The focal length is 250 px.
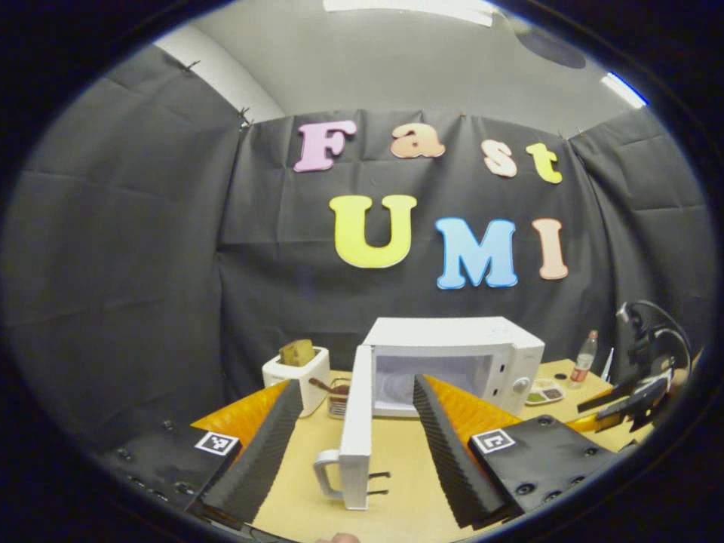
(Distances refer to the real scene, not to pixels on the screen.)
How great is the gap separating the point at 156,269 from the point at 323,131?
3.498 ft

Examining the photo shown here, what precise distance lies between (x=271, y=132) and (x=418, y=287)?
1207 mm

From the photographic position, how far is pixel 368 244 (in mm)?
963

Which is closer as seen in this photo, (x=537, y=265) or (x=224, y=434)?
(x=224, y=434)

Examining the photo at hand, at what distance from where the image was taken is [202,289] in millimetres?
811

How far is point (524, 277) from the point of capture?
0.892 m

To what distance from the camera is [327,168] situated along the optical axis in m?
1.014

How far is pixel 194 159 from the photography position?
745mm

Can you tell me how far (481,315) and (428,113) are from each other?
1224mm

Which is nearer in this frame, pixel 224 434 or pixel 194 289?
pixel 224 434

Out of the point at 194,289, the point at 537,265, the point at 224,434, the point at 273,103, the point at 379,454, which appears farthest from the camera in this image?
the point at 273,103

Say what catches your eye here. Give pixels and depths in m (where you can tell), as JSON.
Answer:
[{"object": "holder", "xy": [338, 397], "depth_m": 0.549}, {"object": "door handle", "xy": [320, 472]}]

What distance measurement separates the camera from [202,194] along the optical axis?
0.822 meters

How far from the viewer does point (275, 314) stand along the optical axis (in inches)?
36.55

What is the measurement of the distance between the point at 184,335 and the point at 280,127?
1.276m

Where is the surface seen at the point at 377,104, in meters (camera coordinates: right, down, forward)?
(0.196, -2.281, 2.231)

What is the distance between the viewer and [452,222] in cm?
94.1

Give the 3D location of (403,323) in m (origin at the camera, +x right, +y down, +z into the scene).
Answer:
(0.128, 0.179, 0.713)
